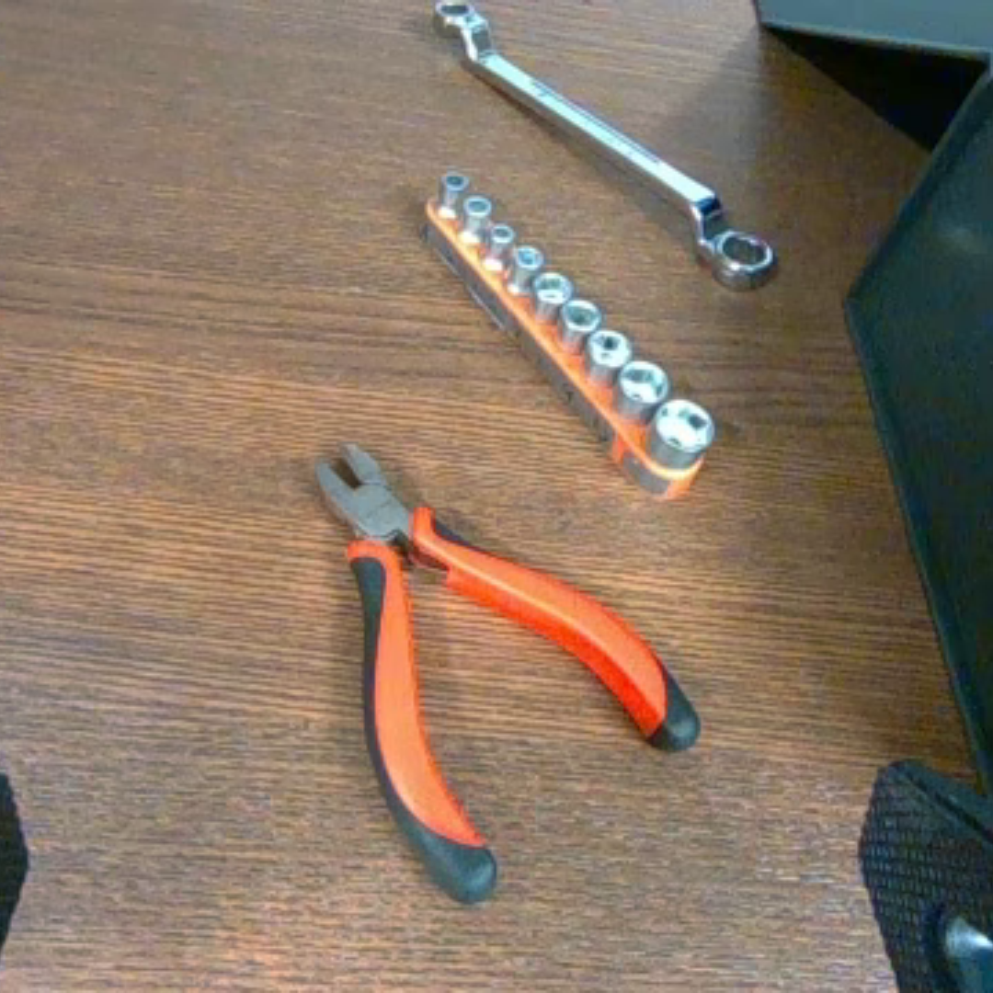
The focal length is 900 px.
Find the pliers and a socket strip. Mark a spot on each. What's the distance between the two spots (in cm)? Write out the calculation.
Pliers: at (401, 533), depth ≈ 21.5 cm
Socket strip: at (652, 428), depth ≈ 23.1 cm
Offset across the image ≈ 6.9 cm
Depth offset = 23.1 - 21.5 = 1.6 cm
Straight-line distance = √(offset across the image² + depth offset²) = √(6.9² + 1.6²) = 7.1 cm
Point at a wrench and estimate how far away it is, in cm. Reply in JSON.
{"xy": [737, 257], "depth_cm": 29.0}
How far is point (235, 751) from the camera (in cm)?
19.4
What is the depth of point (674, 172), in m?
0.295
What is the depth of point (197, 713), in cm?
19.8
